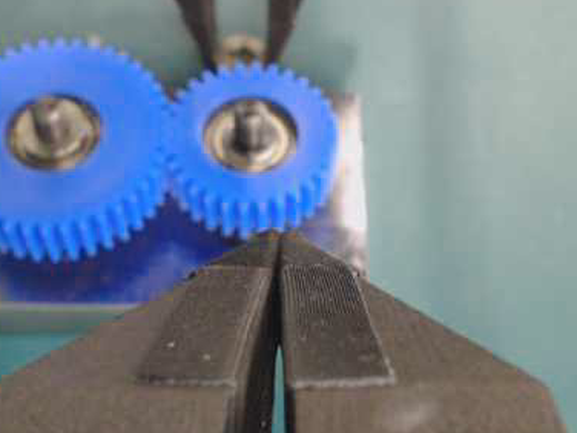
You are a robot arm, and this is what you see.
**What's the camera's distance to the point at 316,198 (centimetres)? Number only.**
32.5

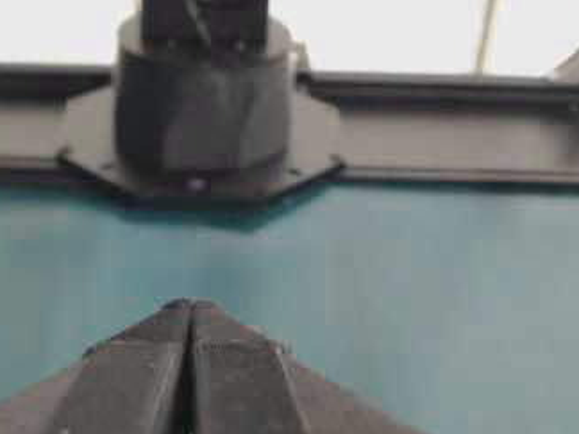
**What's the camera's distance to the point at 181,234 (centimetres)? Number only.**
70.9

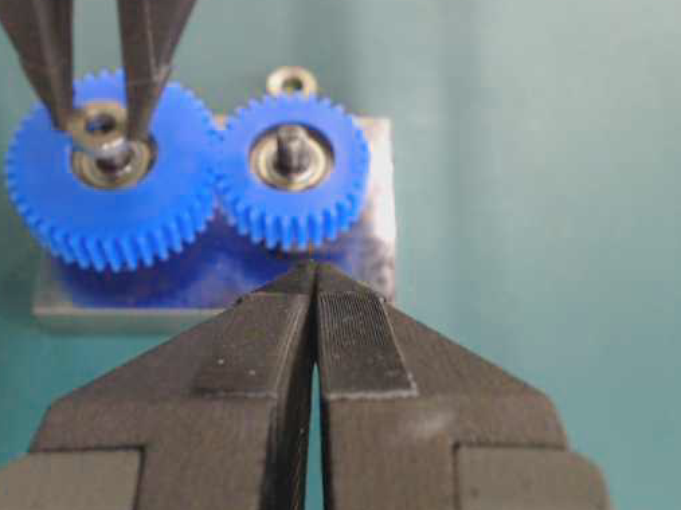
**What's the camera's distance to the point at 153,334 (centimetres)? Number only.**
34.3

